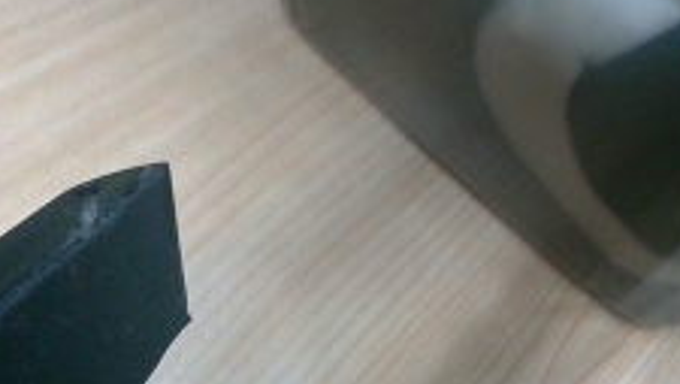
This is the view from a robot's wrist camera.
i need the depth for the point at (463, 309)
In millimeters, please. 199 mm
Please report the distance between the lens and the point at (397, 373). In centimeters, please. 18.9 cm
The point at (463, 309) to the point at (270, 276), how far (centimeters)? 5.9 cm
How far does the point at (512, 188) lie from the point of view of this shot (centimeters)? 19.6 cm
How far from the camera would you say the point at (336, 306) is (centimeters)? 19.9 cm
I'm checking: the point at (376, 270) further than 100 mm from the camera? yes
